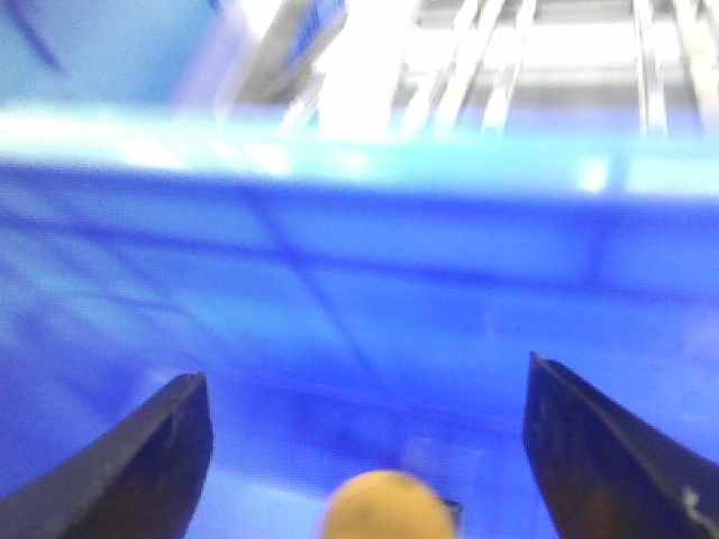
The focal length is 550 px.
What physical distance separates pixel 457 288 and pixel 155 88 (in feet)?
0.99

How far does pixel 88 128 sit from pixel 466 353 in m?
0.12

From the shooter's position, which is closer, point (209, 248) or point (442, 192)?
point (442, 192)

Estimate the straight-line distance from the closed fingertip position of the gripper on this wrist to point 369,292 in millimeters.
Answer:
42

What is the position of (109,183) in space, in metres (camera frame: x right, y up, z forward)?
(-0.061, 0.018, 0.137)

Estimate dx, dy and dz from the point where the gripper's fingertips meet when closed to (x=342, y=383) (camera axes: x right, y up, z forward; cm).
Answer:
(-0.9, -2.2, 11.8)

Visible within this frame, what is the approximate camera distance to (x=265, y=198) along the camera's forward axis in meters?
0.12

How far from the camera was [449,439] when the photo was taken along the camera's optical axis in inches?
9.17

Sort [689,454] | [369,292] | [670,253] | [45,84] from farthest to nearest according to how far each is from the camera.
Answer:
1. [45,84]
2. [369,292]
3. [670,253]
4. [689,454]

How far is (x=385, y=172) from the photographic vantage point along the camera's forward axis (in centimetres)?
10.8

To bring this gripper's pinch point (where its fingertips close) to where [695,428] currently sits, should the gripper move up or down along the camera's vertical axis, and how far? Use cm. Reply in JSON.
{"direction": "down", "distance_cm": 2.3}

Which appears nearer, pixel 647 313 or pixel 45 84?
pixel 647 313

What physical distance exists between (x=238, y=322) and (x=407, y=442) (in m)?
0.09

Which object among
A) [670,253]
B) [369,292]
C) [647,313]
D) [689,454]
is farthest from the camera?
[369,292]

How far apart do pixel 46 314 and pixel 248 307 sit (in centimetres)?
9.5

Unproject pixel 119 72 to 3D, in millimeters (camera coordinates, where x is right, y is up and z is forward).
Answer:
(-141, 110, 334)

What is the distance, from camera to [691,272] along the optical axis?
0.11 meters

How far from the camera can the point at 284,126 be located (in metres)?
0.12

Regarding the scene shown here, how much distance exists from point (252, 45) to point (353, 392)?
0.28 m

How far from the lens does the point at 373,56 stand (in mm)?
414

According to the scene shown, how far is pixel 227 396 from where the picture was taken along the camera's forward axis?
0.874ft

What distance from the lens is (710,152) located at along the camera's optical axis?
0.304ft

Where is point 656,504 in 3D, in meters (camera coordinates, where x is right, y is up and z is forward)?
(0.037, -0.031, 0.069)

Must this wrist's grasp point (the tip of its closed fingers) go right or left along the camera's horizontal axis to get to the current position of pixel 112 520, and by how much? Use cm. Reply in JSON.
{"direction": "left", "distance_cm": 3.6}

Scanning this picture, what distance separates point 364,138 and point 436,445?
0.16m

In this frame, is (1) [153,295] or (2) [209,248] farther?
(1) [153,295]

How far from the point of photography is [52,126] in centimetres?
13.9
